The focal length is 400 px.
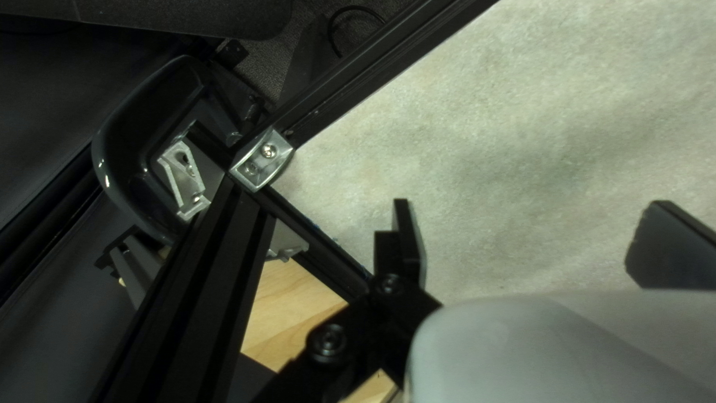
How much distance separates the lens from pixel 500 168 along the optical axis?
241 millimetres

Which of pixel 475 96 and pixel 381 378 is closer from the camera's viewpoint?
pixel 475 96

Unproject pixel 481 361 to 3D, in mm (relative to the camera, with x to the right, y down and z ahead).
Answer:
(22, 28, 69)

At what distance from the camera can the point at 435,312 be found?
0.268 feet

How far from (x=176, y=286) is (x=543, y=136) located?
0.20 metres

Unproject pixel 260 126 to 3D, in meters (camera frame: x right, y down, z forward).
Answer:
(-0.055, -0.043, 0.226)

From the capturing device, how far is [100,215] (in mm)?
552

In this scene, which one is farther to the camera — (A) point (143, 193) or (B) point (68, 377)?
(B) point (68, 377)

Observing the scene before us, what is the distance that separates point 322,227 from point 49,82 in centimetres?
61.3

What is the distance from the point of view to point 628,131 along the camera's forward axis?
0.742 ft

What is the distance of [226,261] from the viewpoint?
187 millimetres

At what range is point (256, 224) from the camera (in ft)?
0.72

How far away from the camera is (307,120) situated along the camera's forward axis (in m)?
0.22

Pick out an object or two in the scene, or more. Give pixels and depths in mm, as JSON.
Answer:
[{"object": "silver corner bracket", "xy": [261, 160], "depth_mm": 226}]

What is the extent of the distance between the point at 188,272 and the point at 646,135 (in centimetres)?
25.3

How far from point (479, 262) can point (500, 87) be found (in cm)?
13.2

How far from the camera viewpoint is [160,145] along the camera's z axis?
24.8 cm

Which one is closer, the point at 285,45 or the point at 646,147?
the point at 646,147
